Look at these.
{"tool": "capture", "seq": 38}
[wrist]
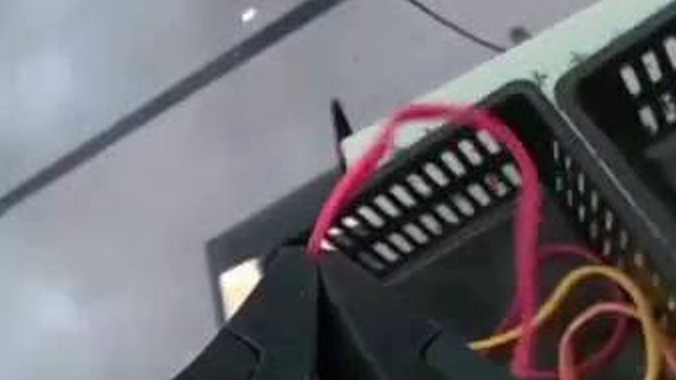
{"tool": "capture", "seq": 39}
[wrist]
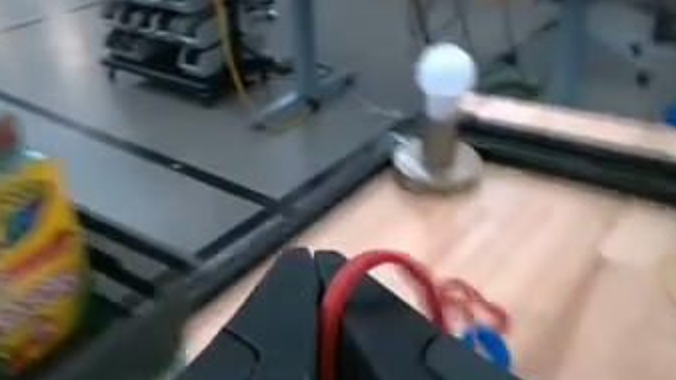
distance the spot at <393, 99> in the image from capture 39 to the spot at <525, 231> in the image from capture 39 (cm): 237
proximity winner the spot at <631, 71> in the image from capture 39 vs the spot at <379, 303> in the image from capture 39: spot at <379, 303> in the image from capture 39
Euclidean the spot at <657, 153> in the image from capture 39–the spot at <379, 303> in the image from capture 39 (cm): 76
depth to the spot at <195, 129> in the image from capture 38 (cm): 179
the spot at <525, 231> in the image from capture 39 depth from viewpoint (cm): 67
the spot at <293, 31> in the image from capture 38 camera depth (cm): 172
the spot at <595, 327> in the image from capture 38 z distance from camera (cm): 23
